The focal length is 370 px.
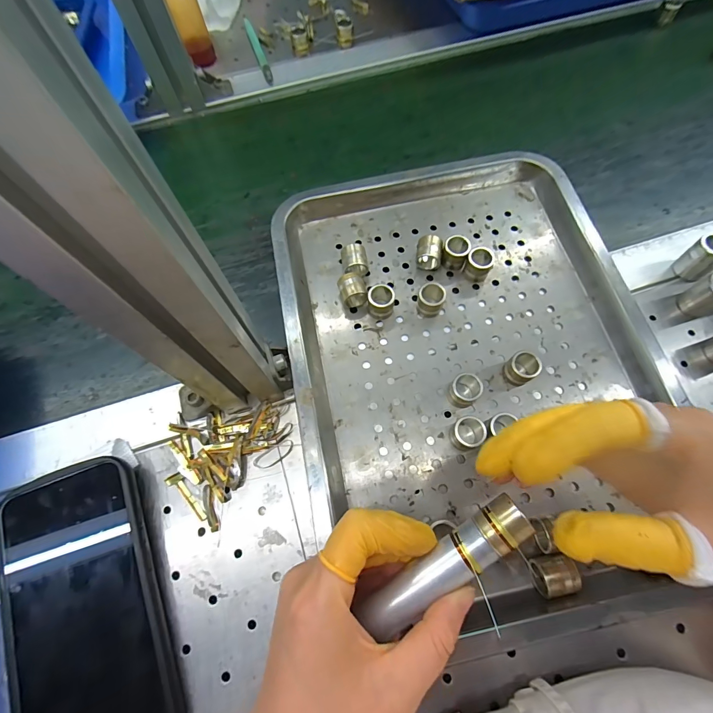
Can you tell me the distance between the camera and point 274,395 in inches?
10.36

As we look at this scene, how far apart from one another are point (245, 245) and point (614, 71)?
1.481 ft

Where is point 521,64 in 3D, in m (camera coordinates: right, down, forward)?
(0.186, -0.329, 0.417)

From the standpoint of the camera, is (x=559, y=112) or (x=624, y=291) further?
(x=559, y=112)

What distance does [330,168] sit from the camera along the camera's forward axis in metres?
0.36

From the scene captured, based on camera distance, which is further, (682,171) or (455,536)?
(682,171)

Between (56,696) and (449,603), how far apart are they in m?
0.22

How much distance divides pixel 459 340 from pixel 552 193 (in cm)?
15.8

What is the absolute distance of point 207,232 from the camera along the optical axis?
340mm

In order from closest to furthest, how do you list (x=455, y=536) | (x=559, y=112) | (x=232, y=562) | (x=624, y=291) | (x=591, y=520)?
(x=591, y=520)
(x=455, y=536)
(x=232, y=562)
(x=624, y=291)
(x=559, y=112)

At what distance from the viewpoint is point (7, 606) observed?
0.21m

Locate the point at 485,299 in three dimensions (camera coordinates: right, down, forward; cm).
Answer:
(10.2, -4.5, 29.4)

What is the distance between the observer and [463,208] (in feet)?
1.07

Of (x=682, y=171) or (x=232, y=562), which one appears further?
(x=682, y=171)

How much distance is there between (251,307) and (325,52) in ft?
1.10

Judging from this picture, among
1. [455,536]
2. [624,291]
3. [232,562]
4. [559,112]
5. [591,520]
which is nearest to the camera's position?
[591,520]

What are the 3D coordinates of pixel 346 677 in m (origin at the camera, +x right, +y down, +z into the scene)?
(-0.004, 0.121, 0.139)

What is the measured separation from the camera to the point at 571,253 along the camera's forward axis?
0.30m

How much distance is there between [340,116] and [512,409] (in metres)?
0.34

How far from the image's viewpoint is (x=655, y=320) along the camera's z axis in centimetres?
28.6

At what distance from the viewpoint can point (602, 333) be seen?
0.28 m

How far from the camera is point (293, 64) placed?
0.42 metres

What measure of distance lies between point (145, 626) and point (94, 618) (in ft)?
0.10
